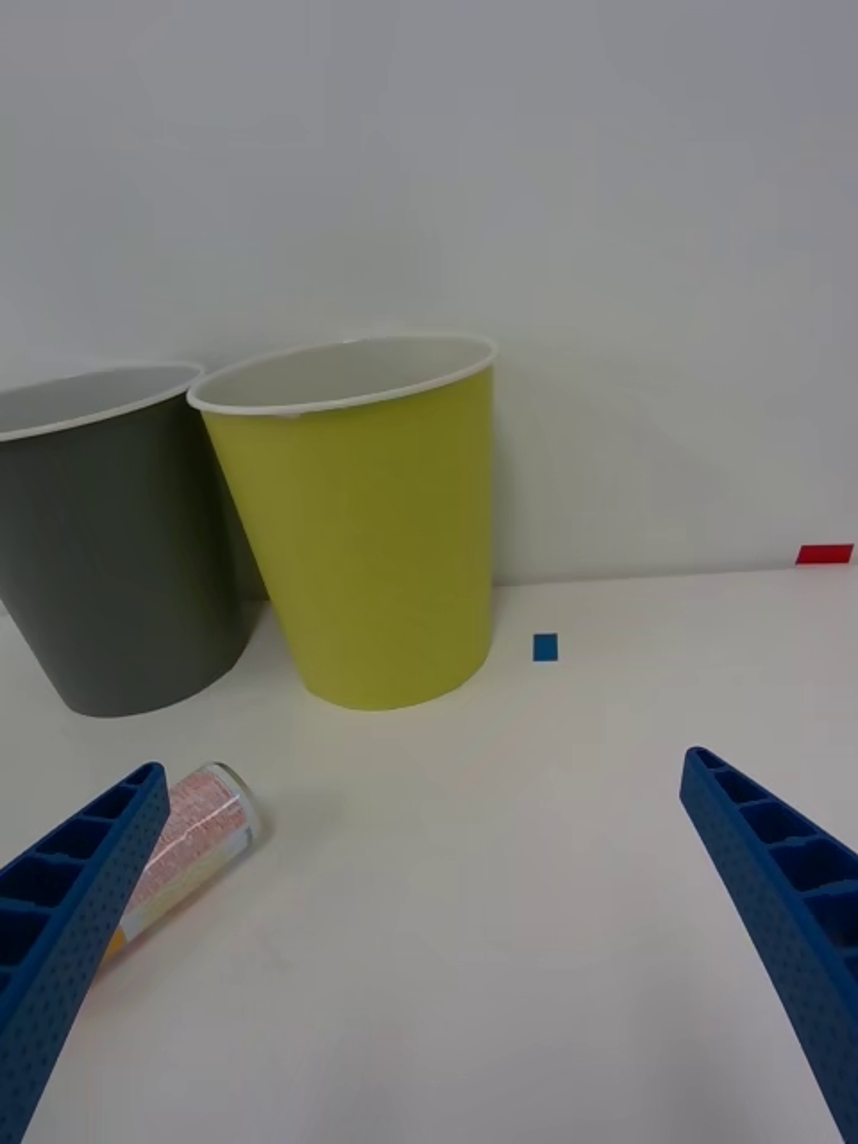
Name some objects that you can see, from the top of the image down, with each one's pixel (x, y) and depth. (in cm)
yellow-green trash bin: [358, 474]; 40.3 cm
dark gray trash bin: [117, 574]; 47.5 cm

